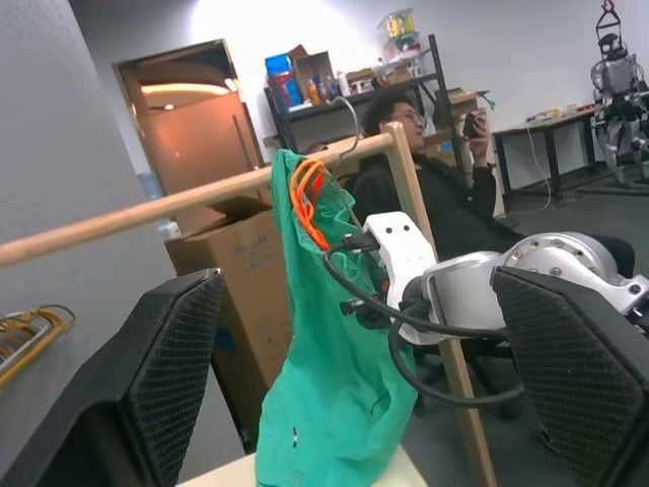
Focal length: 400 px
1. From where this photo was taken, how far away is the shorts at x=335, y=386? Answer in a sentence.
The camera is separated from the shorts at x=335, y=386 by 41.5 centimetres.
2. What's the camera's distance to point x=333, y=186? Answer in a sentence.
Relative to the camera, point x=333, y=186 sits at a depth of 38.9 centimetres.
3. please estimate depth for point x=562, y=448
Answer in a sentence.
Looking through the camera, point x=562, y=448 is about 8.0 centimetres away.
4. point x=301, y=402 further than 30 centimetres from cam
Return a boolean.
true
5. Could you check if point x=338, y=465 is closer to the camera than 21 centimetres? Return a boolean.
false
